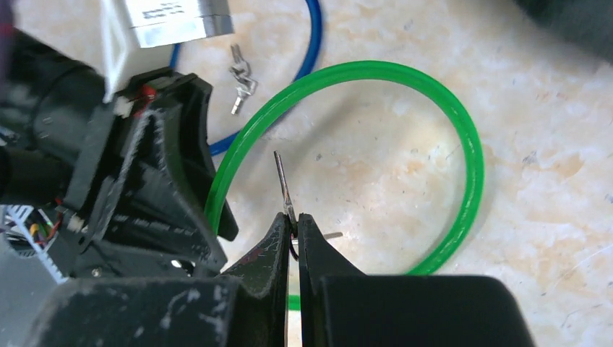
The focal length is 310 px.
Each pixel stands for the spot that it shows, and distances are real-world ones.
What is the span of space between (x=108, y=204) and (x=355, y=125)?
20.2 centimetres

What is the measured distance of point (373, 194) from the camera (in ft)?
0.901

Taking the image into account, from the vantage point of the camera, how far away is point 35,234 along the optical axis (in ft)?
1.236

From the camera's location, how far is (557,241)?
9.14 inches

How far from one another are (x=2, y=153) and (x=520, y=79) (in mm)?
353

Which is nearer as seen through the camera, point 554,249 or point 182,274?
point 554,249

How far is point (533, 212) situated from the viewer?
23.9 centimetres

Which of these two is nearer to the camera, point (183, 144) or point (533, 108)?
point (183, 144)

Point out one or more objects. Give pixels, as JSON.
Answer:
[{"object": "key", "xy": [282, 184]}]

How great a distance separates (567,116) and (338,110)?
7.14 inches

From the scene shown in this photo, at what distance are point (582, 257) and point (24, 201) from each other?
1.212ft

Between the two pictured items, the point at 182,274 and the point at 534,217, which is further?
the point at 182,274

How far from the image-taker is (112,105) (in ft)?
0.508

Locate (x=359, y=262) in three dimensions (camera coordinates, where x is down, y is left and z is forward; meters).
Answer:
(0.076, -0.046, 0.271)

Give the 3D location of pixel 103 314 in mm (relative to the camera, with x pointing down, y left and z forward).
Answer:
(14, 20, 31)

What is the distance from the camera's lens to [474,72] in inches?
10.33

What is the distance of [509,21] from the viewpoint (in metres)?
0.259

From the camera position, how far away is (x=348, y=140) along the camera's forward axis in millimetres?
287
